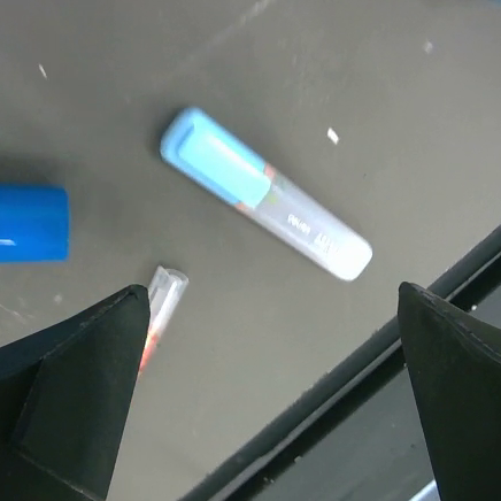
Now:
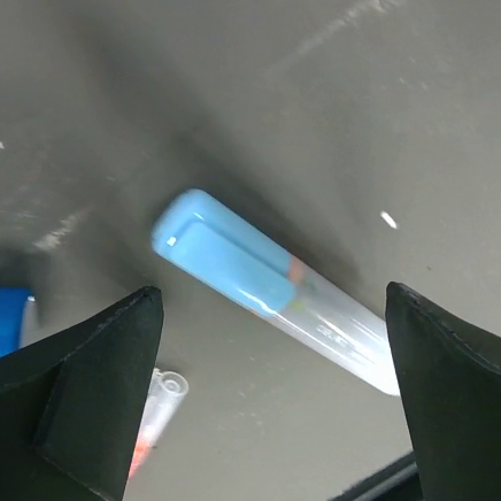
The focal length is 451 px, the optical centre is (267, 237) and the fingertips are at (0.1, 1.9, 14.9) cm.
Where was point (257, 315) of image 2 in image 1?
[240, 210]
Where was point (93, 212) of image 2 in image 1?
[114, 126]
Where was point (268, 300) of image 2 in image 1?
[249, 194]
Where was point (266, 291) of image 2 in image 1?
[247, 186]
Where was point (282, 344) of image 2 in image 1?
[260, 238]
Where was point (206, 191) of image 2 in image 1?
[200, 108]
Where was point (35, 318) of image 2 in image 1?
[74, 217]
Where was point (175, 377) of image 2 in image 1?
[177, 273]
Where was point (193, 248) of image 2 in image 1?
[193, 151]
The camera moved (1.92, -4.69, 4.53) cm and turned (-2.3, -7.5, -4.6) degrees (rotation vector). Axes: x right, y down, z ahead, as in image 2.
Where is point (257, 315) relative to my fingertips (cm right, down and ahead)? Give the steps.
In image 1: (240, 210)
Lens distortion: small
With the camera's turn undone = (240, 210) rotated by (2.3, 7.5, 4.6) degrees = (302, 192)
Parallax in y = 192 - 315 = -123 px
Pixels from centre = 192 - 237 = -45 px
Depth = (focal length × move down - pixels from centre × move ahead) / parallax = (451 × (-4.69) - (-45) × 4.53) / (-123) = (-2115.19 - (-203.85)) / (-123) = -1911.34 / (-123) = 15.5 cm
Right of the camera = (x - centre x) × depth / focal length = (257 - 267) × 15.5 / 451 = -0.3 cm
Down from the camera = (y - centre y) × depth / focal length = (315 - 237) × 15.5 / 451 = 2.7 cm
Offset = (right, down, depth) - fingertips = (-0.3, 2.7, 15.5) - (0.1, 1.9, 14.9) = (-0.4, 0.8, 0.6) cm
Between the fingers? maybe
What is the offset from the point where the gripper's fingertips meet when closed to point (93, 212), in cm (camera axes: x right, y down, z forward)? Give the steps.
In image 1: (114, 126)
Lens distortion: small
With the camera's turn undone = (114, 126) rotated by (2.3, 7.5, 4.6) degrees = (186, 101)
Parallax in y = 101 - 212 = -111 px
Pixels from centre = 101 - 237 = -136 px
Depth = (focal length × move down - pixels from centre × move ahead) / parallax = (451 × (-4.69) - (-136) × 4.53) / (-111) = (-2115.19 - (-616.08)) / (-111) = -1499.11 / (-111) = 13.5 cm
Right of the camera = (x - centre x) × depth / focal length = (93 - 267) × 13.5 / 451 = -5.2 cm
Down from the camera = (y - centre y) × depth / focal length = (212 - 237) × 13.5 / 451 = -0.7 cm
Offset = (right, down, depth) - fingertips = (-5.2, -0.7, 13.5) - (0.1, 1.9, 14.9) = (-5.3, -2.6, -1.4) cm
Between the fingers? no
